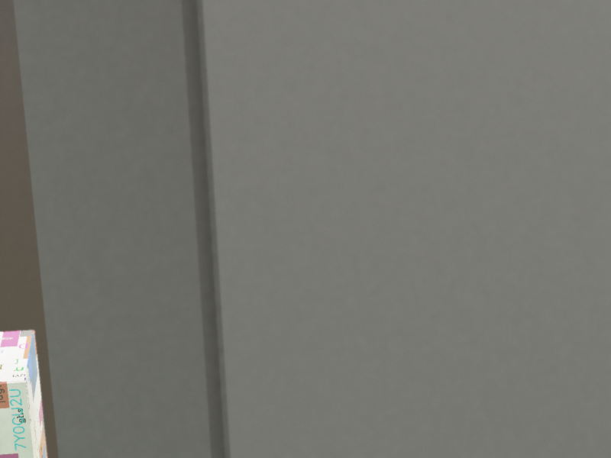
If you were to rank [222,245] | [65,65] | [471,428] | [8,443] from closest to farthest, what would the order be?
[222,245], [471,428], [65,65], [8,443]

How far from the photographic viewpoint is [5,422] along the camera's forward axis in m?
0.92

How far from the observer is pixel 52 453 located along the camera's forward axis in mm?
2871

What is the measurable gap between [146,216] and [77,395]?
0.16 meters

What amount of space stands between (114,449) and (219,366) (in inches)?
5.63

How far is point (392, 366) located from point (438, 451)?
29mm

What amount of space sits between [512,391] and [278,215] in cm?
8.3

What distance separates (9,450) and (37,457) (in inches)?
0.90

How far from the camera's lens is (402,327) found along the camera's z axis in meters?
0.44

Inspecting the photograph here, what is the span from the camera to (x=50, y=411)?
2845 mm

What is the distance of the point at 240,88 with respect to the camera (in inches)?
16.03

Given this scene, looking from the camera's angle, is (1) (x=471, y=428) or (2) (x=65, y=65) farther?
(2) (x=65, y=65)

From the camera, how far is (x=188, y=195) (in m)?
0.42

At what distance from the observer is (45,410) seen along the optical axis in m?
2.84

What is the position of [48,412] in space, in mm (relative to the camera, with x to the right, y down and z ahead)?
(-406, 290, 2845)

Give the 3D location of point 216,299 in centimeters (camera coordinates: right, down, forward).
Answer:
(-2.1, 1.7, 42.7)

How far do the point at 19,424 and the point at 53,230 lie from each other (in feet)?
1.07

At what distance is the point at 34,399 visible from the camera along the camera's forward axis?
950 millimetres

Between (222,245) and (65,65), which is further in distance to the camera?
(65,65)

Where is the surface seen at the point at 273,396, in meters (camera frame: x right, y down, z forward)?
(-0.008, 0.041, 0.436)

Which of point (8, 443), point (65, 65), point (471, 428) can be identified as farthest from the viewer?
point (8, 443)

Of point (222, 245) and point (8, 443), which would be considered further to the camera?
point (8, 443)

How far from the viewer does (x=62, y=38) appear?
21.42 inches
